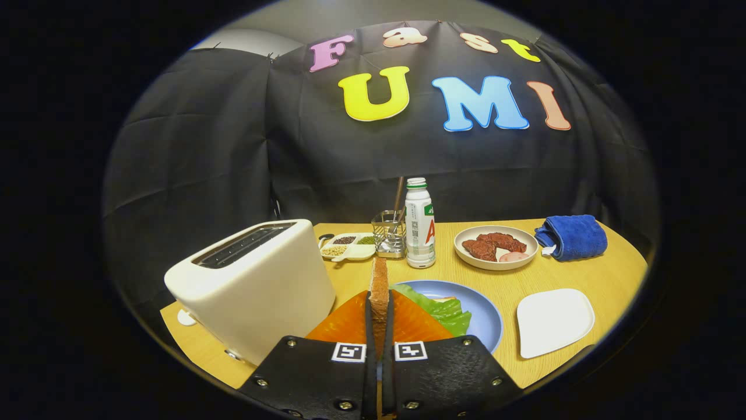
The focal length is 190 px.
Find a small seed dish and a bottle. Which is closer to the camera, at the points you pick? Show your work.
Small seed dish: at (348, 246), depth ≈ 50.9 cm
Bottle: at (419, 224), depth ≈ 36.9 cm
Depths: 36.9 < 50.9
Closer to the camera: bottle
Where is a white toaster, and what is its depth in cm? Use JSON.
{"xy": [257, 279], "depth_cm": 13.3}
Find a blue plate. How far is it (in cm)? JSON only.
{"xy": [487, 312], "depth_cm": 20.1}
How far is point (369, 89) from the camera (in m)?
0.64
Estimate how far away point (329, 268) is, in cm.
42.8
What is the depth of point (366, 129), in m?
0.69
